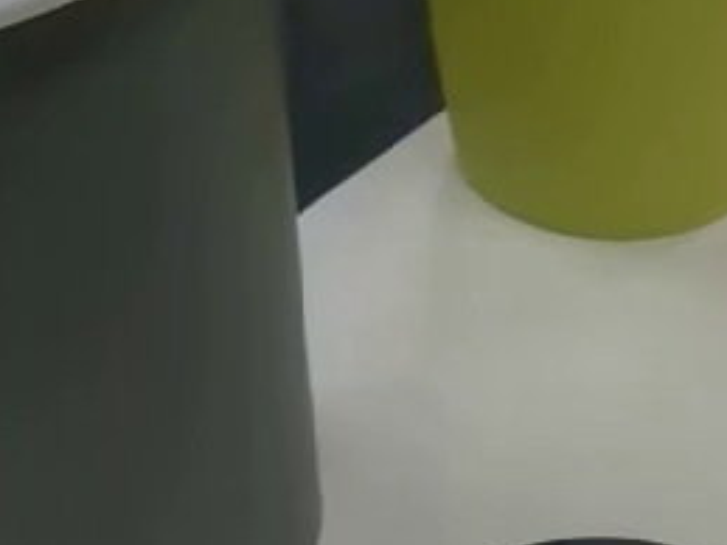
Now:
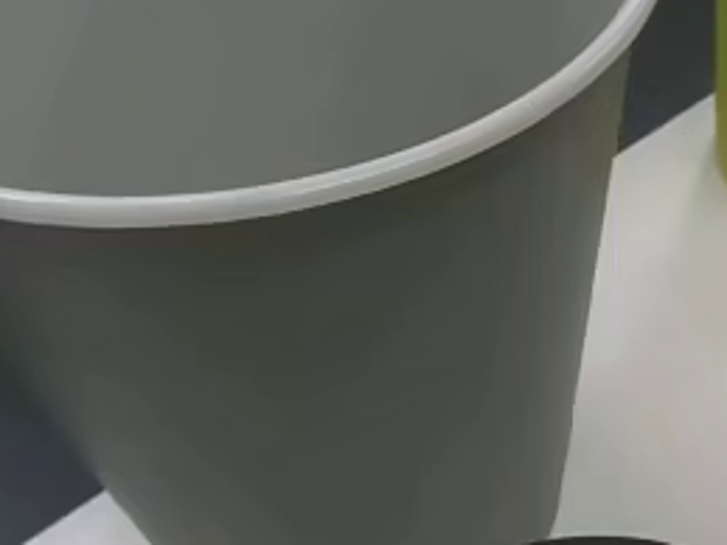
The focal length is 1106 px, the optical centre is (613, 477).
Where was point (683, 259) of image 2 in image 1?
[434, 265]
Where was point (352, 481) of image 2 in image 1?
[24, 486]
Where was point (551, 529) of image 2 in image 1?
out of view
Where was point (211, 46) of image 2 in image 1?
out of view
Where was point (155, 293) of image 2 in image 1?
out of view
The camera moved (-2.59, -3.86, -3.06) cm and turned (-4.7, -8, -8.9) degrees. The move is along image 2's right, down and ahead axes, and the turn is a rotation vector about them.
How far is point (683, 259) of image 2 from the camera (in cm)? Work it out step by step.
Match in image 1: (434, 265)
Lens distortion: small
Without the rotation = (434, 265) rotated by (4.7, 8, 8.9) degrees = (630, 159)
Shift in y = 159 - 259 = -100 px
Pixels from centre = 159 - 477 = -318 px
Depth = (focal length × move down - pixels from centre × move ahead) / shift = (1106 × (-3.86) - (-318) × (-3.06)) / (-100) = (-4269.16 - 973.08) / (-100) = -5242.24 / (-100) = 52.4 cm
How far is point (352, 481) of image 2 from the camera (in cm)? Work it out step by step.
Match in image 1: (24, 486)
Lens distortion: small
Without the rotation = (24, 486) rotated by (4.7, 8, 8.9) degrees = (219, 323)
Shift in y = 323 - 481 = -158 px
Pixels from centre = 323 - 477 = -154 px
Depth = (focal length × move down - pixels from centre × move ahead) / shift = (1106 × (-3.86) - (-154) × (-3.06)) / (-158) = (-4269.16 - 471.24) / (-158) = -4740.4 / (-158) = 30.0 cm
